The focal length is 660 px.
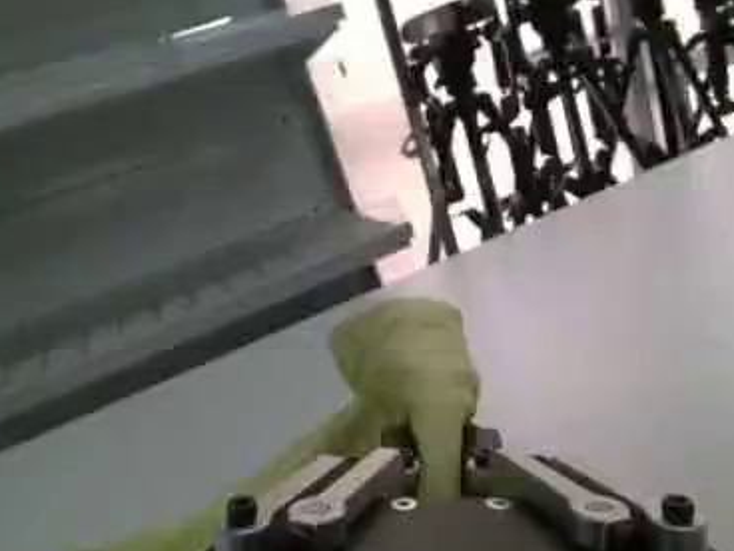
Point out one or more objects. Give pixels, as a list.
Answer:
- green fabric [407,370]

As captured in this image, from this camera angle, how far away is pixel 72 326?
1.131 m

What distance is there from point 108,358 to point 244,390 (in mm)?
544

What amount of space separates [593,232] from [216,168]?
2.989 ft

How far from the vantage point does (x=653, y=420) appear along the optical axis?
11.83 inches

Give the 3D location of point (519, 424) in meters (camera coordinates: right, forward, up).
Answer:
(0.079, 0.335, -0.076)

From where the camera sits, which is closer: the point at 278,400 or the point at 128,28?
the point at 278,400

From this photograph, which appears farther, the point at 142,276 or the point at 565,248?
the point at 142,276

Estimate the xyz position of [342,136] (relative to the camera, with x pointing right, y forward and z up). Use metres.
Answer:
(-0.053, 1.451, 0.304)

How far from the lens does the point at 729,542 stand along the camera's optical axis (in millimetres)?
224

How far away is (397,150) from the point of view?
148.1 cm

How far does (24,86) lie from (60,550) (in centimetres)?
70.4

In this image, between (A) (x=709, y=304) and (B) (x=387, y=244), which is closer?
(A) (x=709, y=304)

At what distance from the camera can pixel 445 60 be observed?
1.241 metres

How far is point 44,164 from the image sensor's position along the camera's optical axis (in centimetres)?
121.3

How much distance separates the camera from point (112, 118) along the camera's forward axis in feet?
4.071

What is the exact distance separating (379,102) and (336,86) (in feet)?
0.347

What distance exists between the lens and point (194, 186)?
1.308 meters
